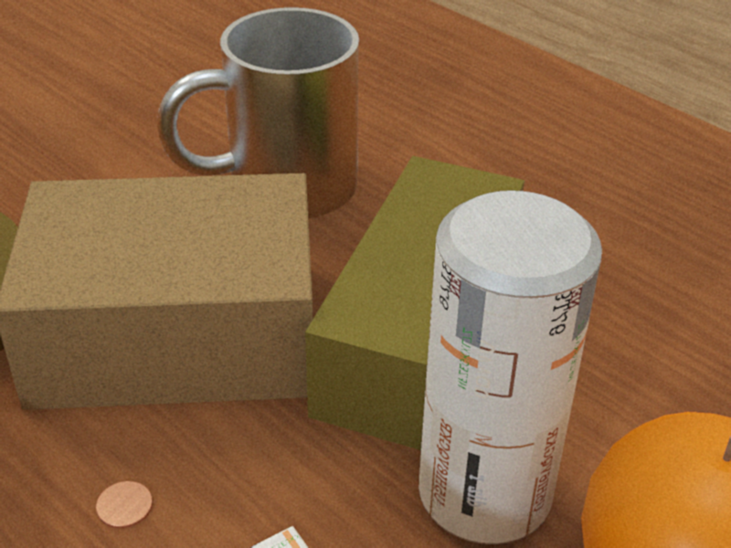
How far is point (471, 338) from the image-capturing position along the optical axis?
0.345 metres

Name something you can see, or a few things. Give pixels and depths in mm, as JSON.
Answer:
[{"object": "can", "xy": [503, 361], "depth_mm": 345}, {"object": "box", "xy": [159, 291], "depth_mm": 434}]

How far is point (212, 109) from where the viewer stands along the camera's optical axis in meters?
0.651

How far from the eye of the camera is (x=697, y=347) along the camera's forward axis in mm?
497

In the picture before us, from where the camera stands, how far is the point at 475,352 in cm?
34.7

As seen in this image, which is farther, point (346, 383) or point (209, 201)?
point (209, 201)

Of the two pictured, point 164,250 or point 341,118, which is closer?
point 164,250

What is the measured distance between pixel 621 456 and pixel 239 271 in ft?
0.563

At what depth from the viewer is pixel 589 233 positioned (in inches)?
13.54

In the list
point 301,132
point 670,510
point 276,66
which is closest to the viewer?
point 670,510

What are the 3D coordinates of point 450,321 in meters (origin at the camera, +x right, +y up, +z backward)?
(0.028, -0.016, -0.348)

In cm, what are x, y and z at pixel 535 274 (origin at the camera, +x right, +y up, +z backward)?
(5.2, 0.0, -32.8)

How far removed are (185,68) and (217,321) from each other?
29.8cm

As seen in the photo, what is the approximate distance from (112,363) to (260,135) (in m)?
0.149

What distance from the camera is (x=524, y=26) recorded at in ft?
9.083

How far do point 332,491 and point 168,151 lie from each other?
0.689 feet

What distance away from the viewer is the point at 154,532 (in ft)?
1.362

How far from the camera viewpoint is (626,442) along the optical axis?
0.372 metres
